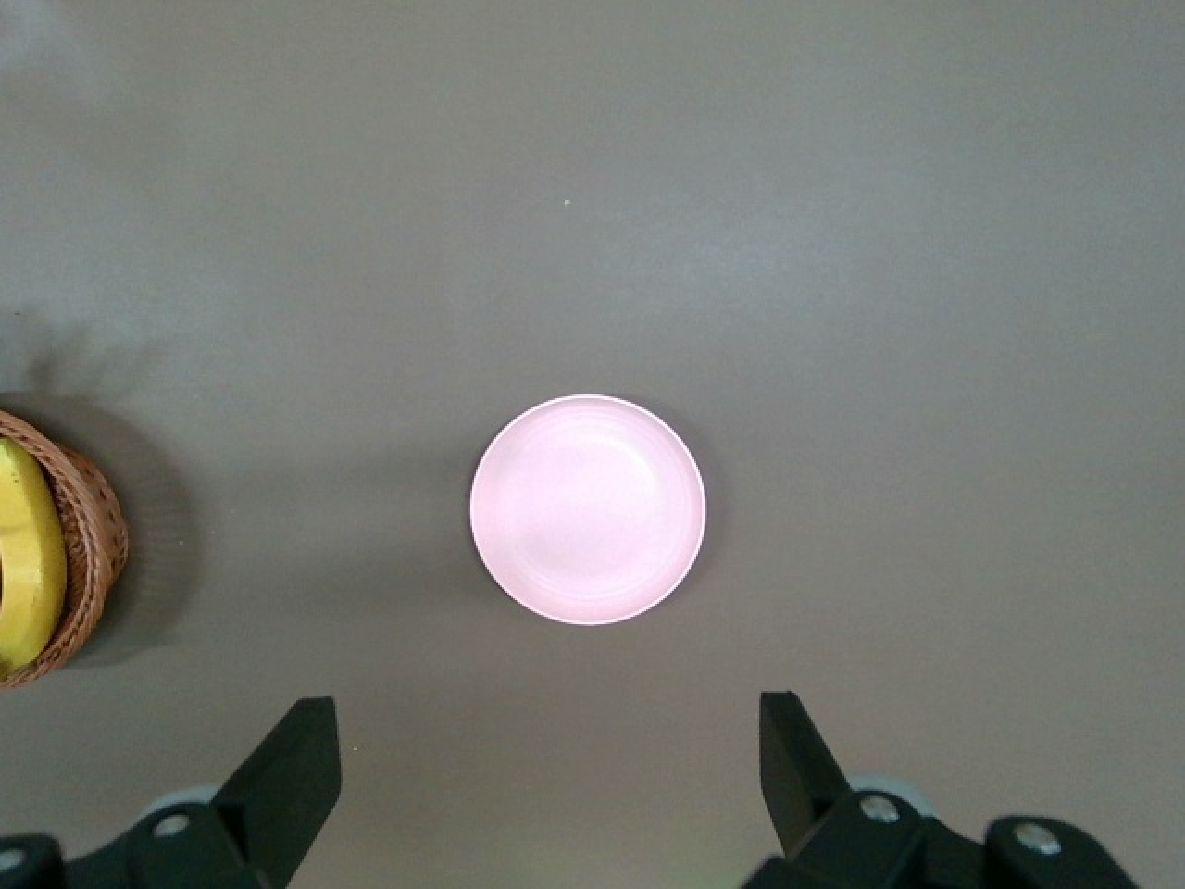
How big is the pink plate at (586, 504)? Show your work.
Actual span ≈ 19.6 cm
Edge pixels: (471, 509), (704, 509)
Apparent span = 704 - 471 = 233 px
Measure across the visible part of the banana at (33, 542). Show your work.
Actual span ≈ 16.6 cm
Edge pixels: (33, 458), (33, 660)
Apparent span = 660 - 458 = 202 px
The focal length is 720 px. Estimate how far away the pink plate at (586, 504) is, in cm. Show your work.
Distance = focal length * actual span / apparent span = 720 * 19.6 / 233 = 60.6 cm
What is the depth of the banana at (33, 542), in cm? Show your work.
Distance = focal length * actual span / apparent span = 720 * 16.6 / 202 = 59.2 cm
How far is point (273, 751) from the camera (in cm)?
12.5
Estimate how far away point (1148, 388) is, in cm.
59.6
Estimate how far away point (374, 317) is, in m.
0.607
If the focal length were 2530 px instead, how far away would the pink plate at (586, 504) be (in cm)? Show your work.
Distance = focal length * actual span / apparent span = 2530 * 19.6 / 233 = 212.8 cm
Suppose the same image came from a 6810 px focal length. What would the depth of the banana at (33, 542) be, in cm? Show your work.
Distance = focal length * actual span / apparent span = 6810 * 16.6 / 202 = 559.6 cm
